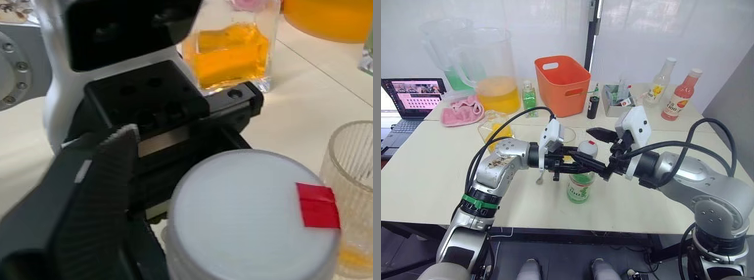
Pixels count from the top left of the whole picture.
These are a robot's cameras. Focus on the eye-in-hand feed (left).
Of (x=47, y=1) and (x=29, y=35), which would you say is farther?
(x=29, y=35)

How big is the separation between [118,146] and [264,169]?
0.133 ft

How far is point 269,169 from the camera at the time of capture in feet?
0.349

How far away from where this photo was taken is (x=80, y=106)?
146 mm

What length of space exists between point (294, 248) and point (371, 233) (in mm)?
185

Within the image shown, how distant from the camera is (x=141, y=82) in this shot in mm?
139

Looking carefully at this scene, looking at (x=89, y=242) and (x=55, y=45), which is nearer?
(x=89, y=242)

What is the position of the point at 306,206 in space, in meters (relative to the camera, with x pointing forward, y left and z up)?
(0.096, -0.030, -0.017)

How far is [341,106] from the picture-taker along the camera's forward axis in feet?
1.368

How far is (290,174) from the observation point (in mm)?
104

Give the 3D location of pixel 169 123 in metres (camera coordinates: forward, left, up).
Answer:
(0.134, 0.006, 0.006)

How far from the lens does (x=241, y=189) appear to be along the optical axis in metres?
0.102

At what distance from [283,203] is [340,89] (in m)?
0.383

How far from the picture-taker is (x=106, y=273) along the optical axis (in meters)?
0.081

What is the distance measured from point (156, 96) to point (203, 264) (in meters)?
0.067

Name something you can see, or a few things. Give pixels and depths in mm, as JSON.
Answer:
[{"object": "cap", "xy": [254, 218], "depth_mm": 95}]

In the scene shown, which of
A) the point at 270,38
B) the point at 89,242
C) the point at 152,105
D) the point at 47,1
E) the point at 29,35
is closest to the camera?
the point at 89,242

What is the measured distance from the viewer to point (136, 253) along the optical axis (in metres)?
0.128
